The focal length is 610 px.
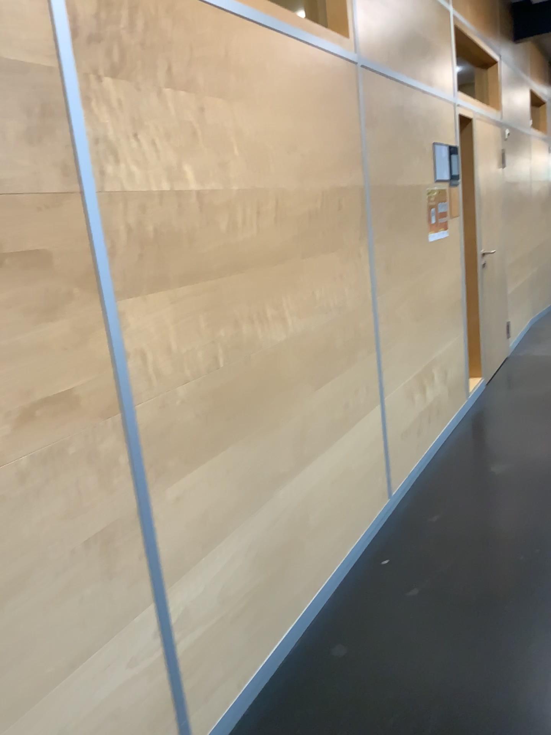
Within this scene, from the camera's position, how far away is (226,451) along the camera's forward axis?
181 centimetres

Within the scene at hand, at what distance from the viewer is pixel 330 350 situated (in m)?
2.42

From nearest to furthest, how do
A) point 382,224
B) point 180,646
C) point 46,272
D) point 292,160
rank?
point 46,272 → point 180,646 → point 292,160 → point 382,224

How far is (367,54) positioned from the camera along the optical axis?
2.73 m

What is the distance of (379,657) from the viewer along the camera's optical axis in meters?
2.03

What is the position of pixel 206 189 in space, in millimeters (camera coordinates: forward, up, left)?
(1704, 475, 189)

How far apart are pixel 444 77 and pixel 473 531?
2.75m

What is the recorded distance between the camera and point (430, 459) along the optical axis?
3.61 metres

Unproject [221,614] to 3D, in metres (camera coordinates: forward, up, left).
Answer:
(1.79, -0.75, 0.16)

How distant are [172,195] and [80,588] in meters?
0.97

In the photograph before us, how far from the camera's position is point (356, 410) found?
2.65 meters

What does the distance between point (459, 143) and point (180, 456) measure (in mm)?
3602

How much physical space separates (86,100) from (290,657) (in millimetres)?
1808

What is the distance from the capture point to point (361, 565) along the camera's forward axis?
2576mm

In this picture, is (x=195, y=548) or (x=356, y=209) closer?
(x=195, y=548)

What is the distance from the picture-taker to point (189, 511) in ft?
5.44

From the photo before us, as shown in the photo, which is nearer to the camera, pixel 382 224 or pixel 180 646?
pixel 180 646

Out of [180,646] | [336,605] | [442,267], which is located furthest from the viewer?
[442,267]

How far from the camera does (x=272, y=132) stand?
6.59 feet

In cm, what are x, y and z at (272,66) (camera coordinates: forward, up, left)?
(199, 96, 1)

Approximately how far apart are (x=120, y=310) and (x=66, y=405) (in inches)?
10.1

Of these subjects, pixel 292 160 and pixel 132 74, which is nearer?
pixel 132 74

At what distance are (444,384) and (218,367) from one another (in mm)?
2635
